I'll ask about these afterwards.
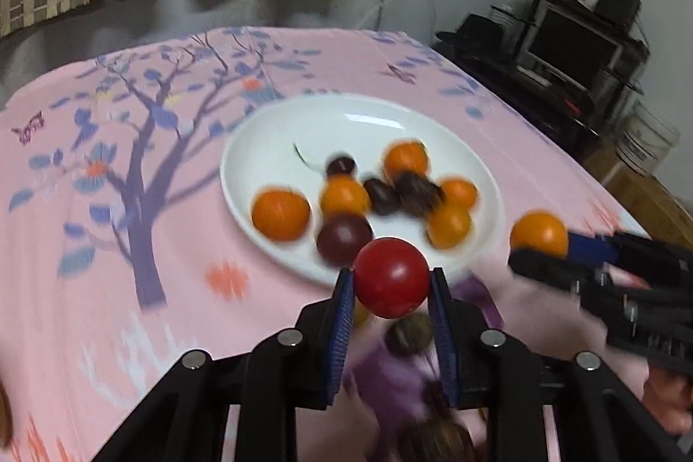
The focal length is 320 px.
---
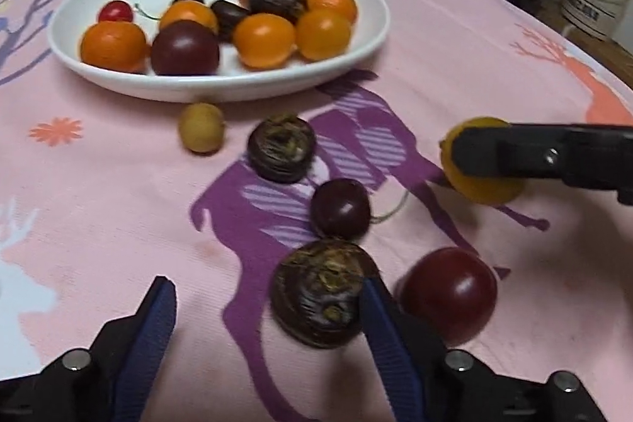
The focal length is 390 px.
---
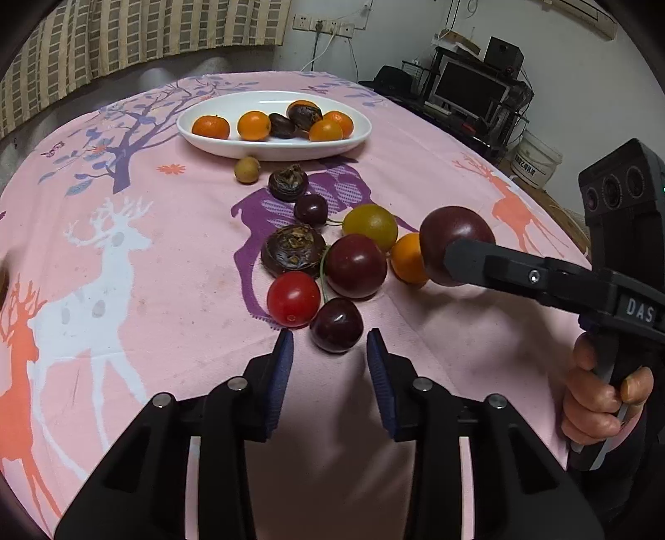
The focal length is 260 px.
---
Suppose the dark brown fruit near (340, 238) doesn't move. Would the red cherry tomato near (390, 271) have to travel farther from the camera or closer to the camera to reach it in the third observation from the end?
farther
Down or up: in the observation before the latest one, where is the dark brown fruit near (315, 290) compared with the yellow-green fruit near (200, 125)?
down
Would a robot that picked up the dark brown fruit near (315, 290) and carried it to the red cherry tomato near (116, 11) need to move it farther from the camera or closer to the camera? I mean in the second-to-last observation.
farther
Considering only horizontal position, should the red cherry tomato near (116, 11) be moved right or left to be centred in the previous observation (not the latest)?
right
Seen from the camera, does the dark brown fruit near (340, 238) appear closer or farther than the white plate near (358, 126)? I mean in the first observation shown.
closer
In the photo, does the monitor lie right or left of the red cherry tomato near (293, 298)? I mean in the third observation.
right
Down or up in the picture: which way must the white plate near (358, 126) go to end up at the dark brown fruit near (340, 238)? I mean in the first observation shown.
down
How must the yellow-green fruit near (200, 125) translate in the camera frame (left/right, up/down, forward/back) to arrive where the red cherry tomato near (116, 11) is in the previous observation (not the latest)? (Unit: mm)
left by 78, up by 99, forward by 62
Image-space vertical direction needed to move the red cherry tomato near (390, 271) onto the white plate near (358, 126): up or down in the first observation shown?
up
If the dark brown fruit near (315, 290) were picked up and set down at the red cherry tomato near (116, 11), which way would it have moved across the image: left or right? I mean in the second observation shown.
left
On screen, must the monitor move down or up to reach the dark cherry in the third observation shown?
down
